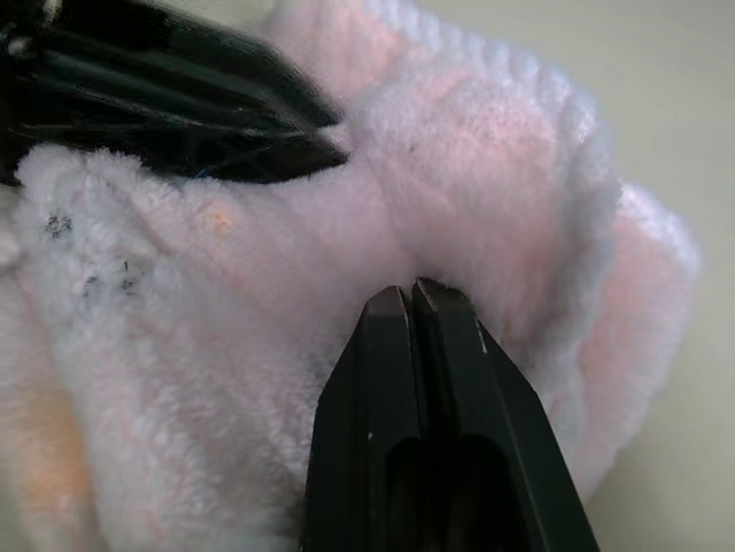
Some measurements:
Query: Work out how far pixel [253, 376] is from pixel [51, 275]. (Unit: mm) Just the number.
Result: 40
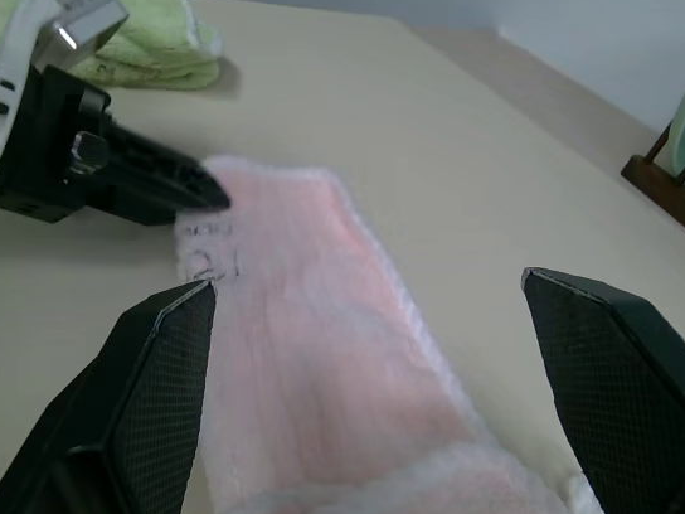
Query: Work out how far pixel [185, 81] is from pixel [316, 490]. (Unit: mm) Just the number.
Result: 315
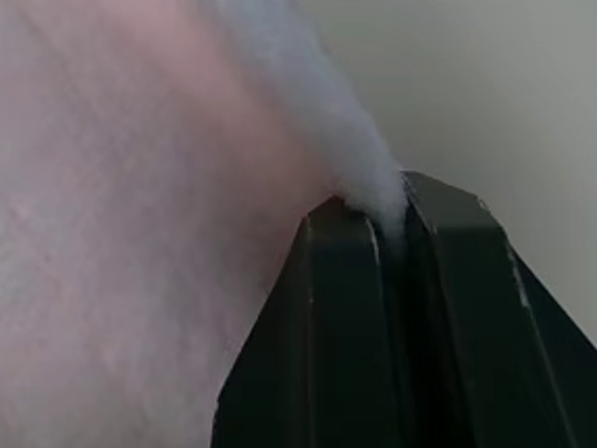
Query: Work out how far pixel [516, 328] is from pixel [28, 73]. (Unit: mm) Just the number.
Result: 65
